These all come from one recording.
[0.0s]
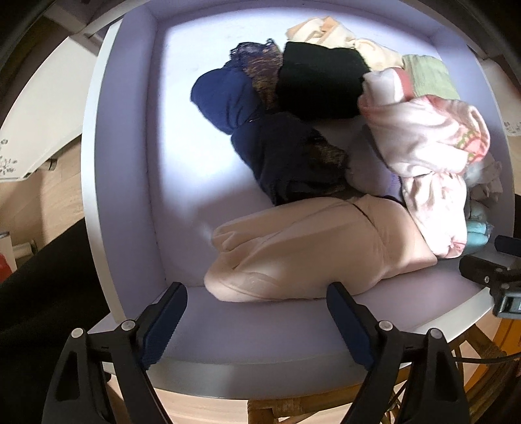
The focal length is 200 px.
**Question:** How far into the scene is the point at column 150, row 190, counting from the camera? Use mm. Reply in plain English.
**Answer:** The point at column 150, row 190 lies at roughly 158 mm from the camera.

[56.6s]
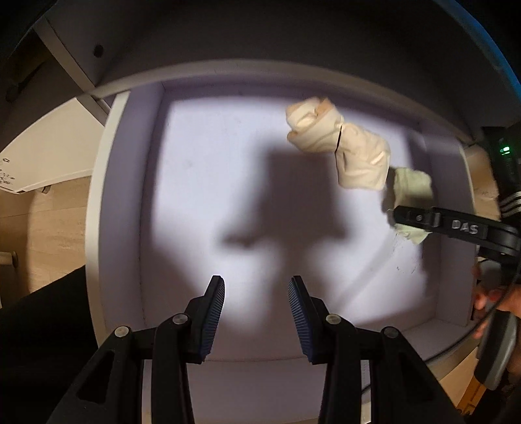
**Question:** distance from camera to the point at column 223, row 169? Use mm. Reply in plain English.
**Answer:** The z-distance from the camera to the point at column 223, row 169 is 204 mm.

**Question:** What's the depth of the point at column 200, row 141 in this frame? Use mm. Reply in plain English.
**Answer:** From the lens, the point at column 200, row 141 is about 203 mm away.

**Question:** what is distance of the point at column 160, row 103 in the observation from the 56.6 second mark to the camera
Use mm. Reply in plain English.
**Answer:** The range from the camera to the point at column 160, row 103 in the observation from the 56.6 second mark is 201 mm.

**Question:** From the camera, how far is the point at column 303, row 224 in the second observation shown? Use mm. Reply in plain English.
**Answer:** The camera sees the point at column 303, row 224 in the second observation shown at a depth of 211 mm.

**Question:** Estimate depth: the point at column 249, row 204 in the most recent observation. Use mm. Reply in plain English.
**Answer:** The camera depth at the point at column 249, row 204 in the most recent observation is 205 mm.

